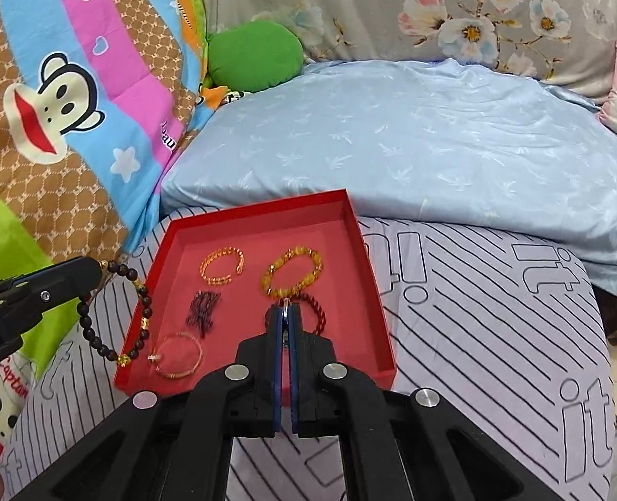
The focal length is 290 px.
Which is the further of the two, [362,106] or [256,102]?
[256,102]

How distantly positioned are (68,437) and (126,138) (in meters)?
0.467

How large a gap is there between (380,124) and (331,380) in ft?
1.765

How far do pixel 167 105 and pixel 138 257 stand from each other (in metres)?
0.326

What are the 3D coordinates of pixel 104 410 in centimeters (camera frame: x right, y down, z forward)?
(-21.5, 17.7, 22.6)

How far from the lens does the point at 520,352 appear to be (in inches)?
8.55

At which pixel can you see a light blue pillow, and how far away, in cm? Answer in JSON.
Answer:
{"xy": [426, 150], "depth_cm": 43.1}

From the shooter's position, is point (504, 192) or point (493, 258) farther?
point (504, 192)

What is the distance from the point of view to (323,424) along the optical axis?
68 mm

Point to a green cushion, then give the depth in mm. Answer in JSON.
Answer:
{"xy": [255, 54], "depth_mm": 807}

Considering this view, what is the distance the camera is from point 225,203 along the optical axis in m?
0.455

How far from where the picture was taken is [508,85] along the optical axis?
0.659m

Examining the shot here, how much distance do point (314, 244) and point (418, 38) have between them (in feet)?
2.980

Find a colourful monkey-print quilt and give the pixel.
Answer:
(45, 112)

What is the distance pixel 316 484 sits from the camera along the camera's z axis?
0.175 m

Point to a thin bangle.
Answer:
(176, 354)

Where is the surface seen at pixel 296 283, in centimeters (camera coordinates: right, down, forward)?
(-1.3, 3.7, 32.5)

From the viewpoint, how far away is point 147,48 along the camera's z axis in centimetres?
45.6

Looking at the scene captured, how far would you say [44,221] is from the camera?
294 millimetres

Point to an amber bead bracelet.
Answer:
(292,271)

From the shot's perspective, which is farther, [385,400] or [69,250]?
[69,250]

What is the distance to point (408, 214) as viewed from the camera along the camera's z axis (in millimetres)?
363
